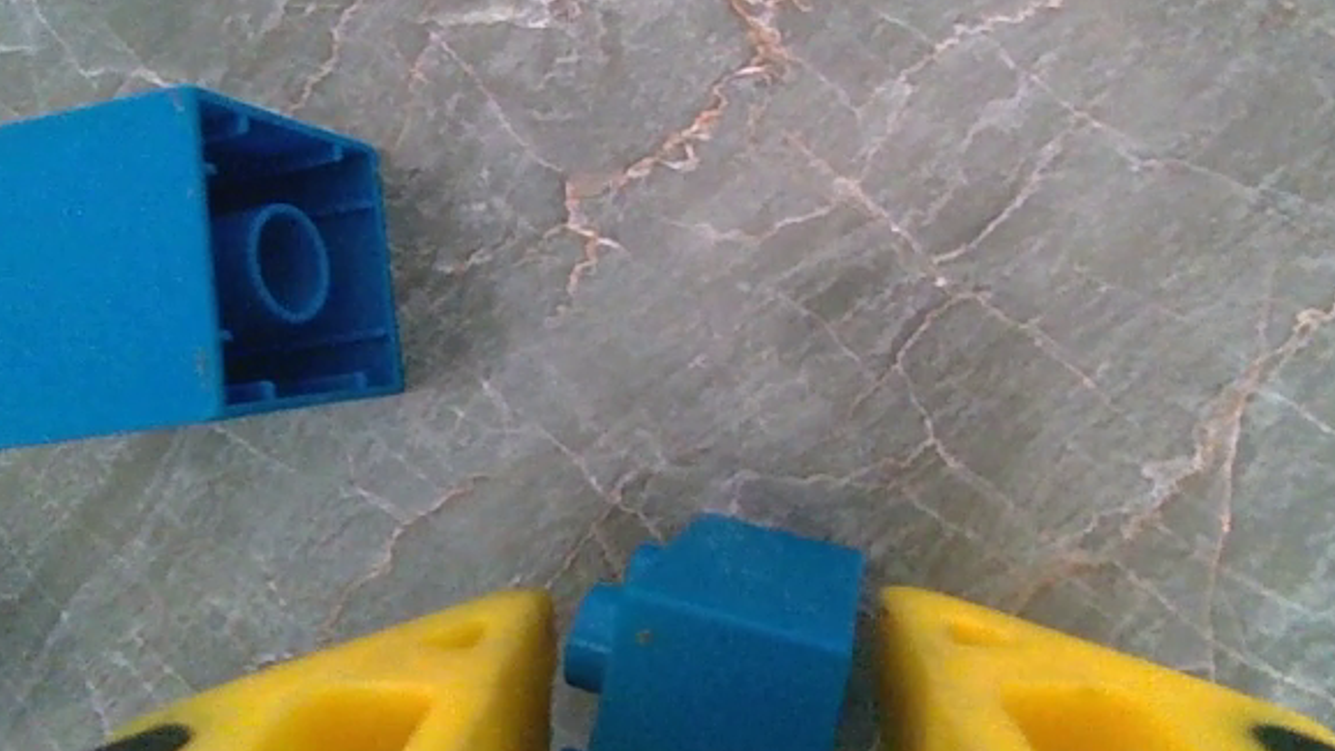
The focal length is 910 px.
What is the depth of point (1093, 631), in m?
0.10
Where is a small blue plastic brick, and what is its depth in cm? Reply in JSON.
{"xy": [717, 657], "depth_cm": 7.5}
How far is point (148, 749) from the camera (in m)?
0.06
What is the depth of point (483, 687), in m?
0.07
